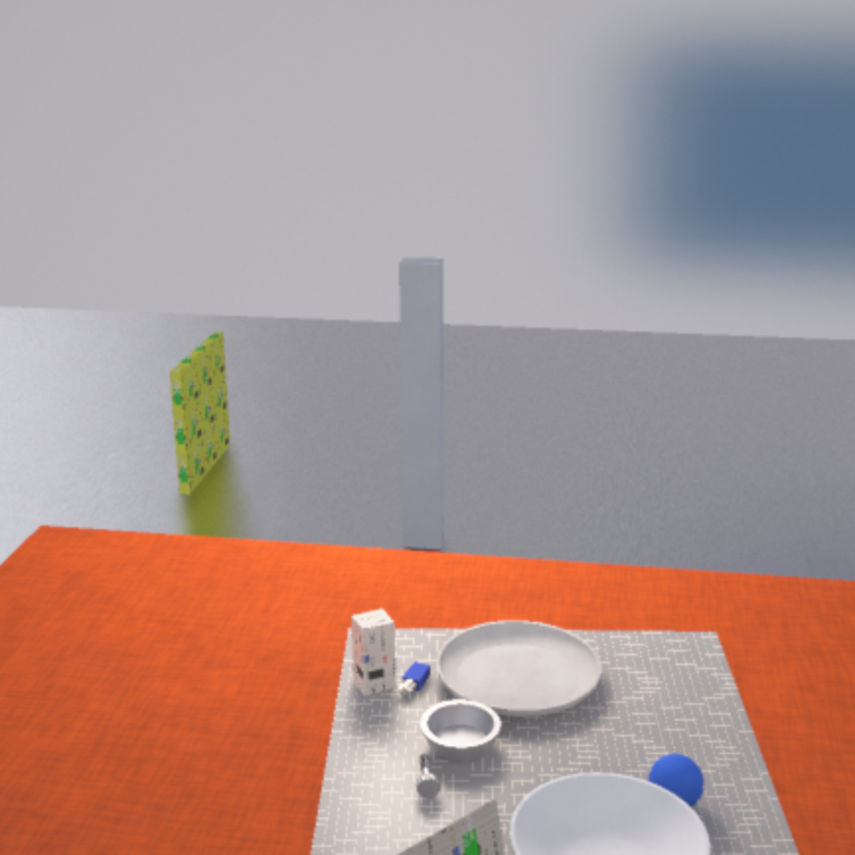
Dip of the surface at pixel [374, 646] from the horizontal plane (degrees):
90 degrees
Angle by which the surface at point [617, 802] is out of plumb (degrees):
45 degrees
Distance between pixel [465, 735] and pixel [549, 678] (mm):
122 millimeters
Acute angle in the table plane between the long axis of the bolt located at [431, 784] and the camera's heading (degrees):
5 degrees
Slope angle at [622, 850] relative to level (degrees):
0 degrees
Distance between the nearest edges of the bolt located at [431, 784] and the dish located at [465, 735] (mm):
9 millimeters
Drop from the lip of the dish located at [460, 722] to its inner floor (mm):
17 millimeters
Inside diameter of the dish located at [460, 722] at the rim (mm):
57 millimeters
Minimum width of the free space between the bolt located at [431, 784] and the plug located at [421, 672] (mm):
97 millimeters
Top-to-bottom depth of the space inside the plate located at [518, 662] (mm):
15 millimeters
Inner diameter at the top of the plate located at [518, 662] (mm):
145 millimeters
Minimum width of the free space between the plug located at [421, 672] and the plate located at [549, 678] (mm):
8 millimeters
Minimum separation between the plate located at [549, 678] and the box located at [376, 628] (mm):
38 millimeters
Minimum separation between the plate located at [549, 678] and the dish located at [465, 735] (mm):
6 millimeters
